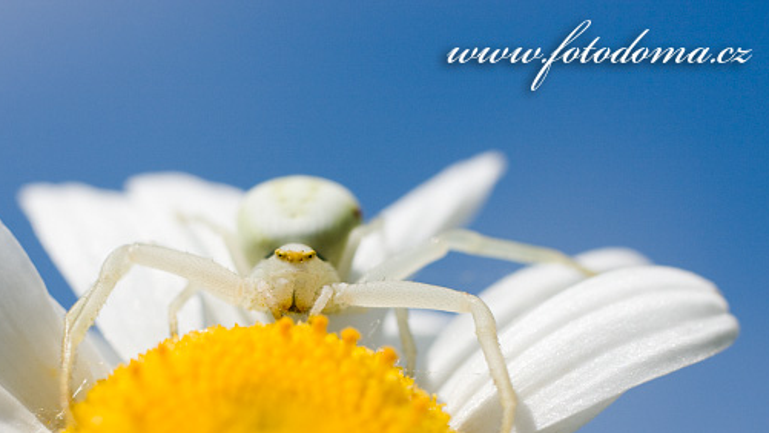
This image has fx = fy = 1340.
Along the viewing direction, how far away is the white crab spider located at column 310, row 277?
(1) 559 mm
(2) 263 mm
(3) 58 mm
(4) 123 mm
(3) 58 mm
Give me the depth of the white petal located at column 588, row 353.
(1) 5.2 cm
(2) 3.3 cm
(1) 5.2 cm
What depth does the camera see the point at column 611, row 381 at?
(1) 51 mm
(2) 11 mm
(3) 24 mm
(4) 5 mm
(1) 51 mm
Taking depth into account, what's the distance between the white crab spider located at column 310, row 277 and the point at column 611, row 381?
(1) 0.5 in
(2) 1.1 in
(1) 0.5 in
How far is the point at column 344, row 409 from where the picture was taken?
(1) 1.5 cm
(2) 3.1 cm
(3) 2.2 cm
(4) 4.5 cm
(4) 4.5 cm
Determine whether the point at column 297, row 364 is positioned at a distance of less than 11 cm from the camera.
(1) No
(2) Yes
(2) Yes
